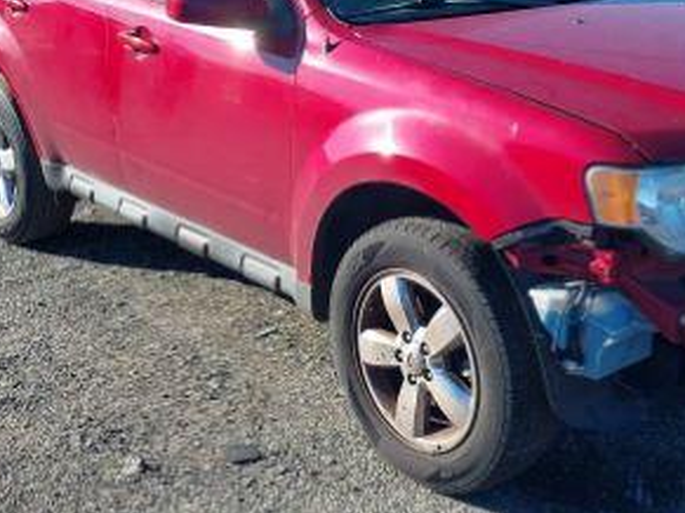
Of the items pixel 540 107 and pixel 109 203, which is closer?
pixel 540 107

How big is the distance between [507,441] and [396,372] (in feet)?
1.80

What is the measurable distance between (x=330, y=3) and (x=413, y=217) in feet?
2.74

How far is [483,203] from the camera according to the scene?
352cm

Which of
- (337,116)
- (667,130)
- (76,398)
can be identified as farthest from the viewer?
(76,398)

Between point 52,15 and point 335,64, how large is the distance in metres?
1.82

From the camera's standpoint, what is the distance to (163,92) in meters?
4.78

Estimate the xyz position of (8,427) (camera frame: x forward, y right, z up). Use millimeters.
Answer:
(4504, -1141, -580)

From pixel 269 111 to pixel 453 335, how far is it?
41.6 inches

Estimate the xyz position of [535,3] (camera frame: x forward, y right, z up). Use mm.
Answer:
(4428, 668, 875)

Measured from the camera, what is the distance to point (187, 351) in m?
5.07

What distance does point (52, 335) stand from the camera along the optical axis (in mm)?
5280

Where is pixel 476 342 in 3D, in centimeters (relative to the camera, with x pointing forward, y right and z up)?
(362, 37, -24)

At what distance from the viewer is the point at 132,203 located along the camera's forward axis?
17.2 ft

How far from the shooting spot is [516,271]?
11.5 ft

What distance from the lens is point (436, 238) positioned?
3672 mm

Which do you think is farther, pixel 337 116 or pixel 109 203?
pixel 109 203

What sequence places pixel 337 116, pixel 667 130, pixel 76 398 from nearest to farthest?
pixel 667 130 < pixel 337 116 < pixel 76 398

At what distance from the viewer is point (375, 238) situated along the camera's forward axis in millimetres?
3879

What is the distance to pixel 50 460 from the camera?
14.0 ft

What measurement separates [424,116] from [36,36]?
2433 mm

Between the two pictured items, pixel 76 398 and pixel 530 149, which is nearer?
pixel 530 149

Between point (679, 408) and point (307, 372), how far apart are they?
1.63 metres
